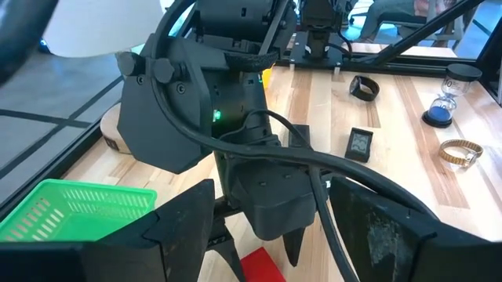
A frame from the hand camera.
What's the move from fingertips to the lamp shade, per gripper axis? left by 19.3 cm, up by 8.2 cm, forward by 22.5 cm
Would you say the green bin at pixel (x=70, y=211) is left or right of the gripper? left
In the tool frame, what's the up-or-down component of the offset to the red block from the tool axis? down by 16.5 cm
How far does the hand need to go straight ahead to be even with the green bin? 18.4 cm
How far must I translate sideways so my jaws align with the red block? left by 0.2 cm
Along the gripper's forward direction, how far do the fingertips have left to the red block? 11.2 cm
